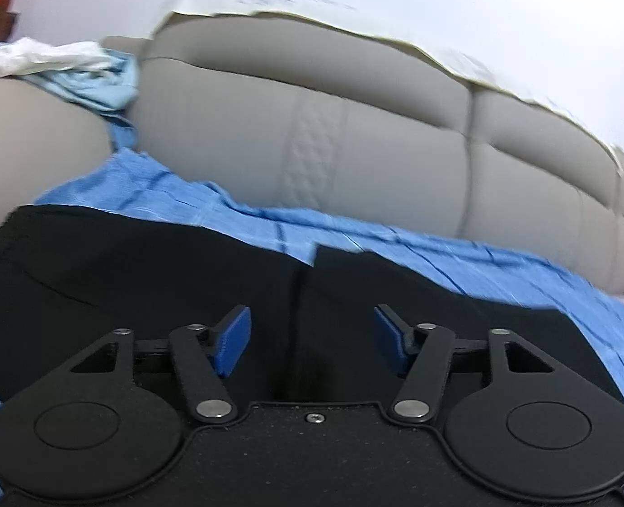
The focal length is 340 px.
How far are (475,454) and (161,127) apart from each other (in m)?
0.604

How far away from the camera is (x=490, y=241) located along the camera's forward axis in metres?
0.629

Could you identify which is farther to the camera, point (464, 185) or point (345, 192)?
point (464, 185)

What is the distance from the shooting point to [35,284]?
0.578ft

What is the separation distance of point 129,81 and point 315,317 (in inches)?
22.91

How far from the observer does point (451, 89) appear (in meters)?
0.602

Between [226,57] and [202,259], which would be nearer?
[202,259]

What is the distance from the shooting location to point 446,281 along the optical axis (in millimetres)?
394

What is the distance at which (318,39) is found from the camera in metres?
0.533

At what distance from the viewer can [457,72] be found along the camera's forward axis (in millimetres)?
599

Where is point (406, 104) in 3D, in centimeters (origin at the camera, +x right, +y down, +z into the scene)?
(18.5, -28.9, 59.0)

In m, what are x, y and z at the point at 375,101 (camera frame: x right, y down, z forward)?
(0.120, -0.286, 0.583)

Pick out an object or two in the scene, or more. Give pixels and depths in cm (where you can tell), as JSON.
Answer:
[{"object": "grey padded headboard", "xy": [362, 125], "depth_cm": 55.6}, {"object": "blue striped sheet", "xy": [474, 256]}, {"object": "grey pillow", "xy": [14, 147]}]

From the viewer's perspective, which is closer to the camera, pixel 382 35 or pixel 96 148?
pixel 96 148

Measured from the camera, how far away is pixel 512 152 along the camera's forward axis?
642 millimetres

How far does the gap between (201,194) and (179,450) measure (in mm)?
485

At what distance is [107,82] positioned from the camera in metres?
0.474

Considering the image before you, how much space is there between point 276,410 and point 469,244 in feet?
2.029
